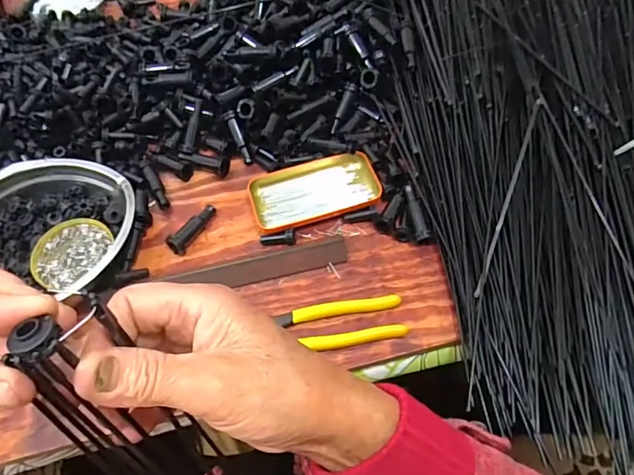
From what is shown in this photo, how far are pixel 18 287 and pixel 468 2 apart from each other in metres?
0.626

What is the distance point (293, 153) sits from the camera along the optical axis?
0.608 metres

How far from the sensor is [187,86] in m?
0.620

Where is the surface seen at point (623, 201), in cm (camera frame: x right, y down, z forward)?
(30.4, -3.6, 49.7)

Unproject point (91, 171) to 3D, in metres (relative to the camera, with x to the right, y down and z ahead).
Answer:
(-0.254, -0.074, 0.538)

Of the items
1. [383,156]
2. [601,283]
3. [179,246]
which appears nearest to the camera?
[601,283]

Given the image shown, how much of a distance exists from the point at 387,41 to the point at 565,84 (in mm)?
216

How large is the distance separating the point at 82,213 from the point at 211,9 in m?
0.394

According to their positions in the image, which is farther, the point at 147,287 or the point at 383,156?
the point at 383,156

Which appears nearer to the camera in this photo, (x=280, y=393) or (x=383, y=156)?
(x=280, y=393)

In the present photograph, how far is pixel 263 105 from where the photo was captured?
1.989 ft

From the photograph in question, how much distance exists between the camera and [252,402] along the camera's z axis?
0.686ft

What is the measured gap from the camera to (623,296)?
46.6 centimetres

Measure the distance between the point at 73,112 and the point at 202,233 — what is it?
23.3 centimetres

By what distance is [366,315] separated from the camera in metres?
0.494

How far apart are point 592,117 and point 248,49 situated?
1.338 feet

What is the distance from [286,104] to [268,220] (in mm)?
159

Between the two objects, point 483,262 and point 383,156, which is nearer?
point 483,262

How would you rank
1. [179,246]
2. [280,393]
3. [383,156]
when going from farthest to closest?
[383,156]
[179,246]
[280,393]

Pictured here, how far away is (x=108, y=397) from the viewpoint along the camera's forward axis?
204mm

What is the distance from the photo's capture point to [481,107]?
1.830ft

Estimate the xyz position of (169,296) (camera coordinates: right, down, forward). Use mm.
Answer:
(-70, 28, 230)

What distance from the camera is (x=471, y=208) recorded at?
0.513 meters
